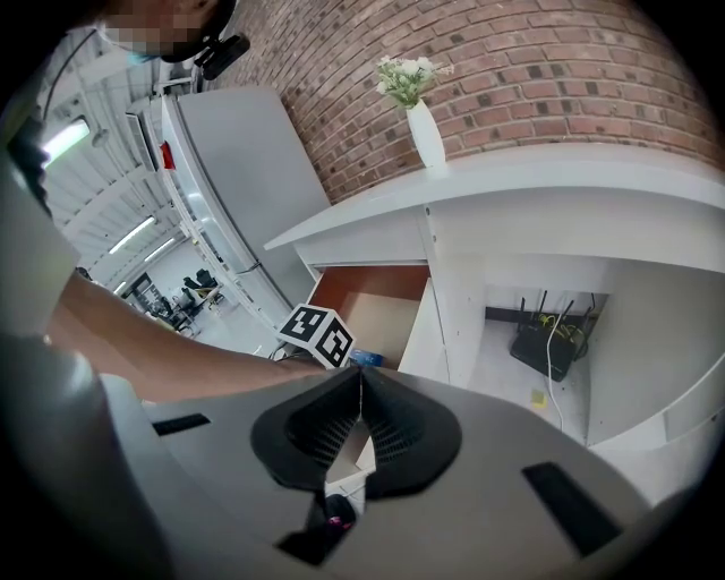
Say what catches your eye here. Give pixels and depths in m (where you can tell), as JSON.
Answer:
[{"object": "drawer", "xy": [368, 298], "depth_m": 0.414}, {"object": "black router", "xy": [537, 349]}]

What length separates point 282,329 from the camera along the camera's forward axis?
0.231 metres

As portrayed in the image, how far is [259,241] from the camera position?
2.014ft

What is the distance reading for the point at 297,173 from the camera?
700mm

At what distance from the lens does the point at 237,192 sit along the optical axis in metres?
0.519

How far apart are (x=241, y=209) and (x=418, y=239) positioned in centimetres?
68.9

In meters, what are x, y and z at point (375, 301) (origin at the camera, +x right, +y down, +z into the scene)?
(0.021, 0.037, 0.395)

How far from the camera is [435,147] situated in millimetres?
377

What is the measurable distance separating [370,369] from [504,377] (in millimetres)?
826

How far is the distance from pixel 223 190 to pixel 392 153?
666mm

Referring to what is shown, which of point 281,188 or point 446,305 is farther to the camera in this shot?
point 281,188

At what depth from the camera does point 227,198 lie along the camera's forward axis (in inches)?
19.50

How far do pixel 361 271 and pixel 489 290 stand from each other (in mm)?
656

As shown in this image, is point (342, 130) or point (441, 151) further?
point (342, 130)

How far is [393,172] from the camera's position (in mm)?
640

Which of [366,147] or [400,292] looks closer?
[400,292]

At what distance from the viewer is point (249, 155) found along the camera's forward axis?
524 millimetres

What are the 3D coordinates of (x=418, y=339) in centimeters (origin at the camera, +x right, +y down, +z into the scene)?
(7.0, 7.2, 22.0)
